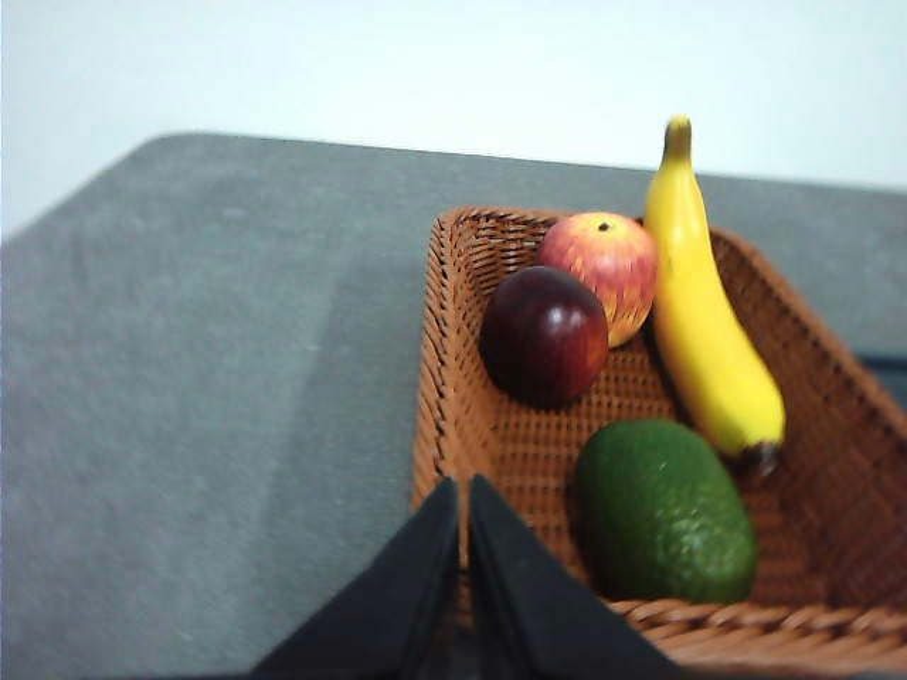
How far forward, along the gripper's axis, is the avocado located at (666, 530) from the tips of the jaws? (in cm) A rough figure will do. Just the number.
6
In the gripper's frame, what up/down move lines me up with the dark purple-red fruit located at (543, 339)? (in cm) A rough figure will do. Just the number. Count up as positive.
-3
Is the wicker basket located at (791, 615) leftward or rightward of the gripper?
right
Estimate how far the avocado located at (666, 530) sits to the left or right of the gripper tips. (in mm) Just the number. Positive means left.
-63
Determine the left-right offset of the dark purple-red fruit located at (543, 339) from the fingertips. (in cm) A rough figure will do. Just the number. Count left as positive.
-4
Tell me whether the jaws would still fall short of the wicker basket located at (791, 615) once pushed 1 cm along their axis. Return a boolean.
true
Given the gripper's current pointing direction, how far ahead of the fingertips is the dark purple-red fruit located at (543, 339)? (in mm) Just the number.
171
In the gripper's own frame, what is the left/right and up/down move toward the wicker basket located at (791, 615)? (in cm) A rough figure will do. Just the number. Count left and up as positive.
[-9, -6]
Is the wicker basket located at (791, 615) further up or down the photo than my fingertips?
down
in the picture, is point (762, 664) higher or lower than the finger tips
lower
